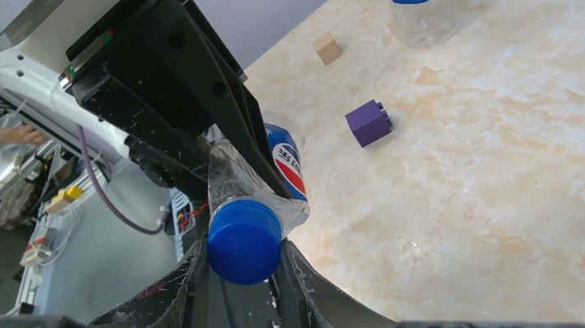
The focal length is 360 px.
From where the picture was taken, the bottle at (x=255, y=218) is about 137 millimeters away.
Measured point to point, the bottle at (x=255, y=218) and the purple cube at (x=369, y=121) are 311 millimeters apart.
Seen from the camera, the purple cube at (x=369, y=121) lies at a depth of 404 millimeters.
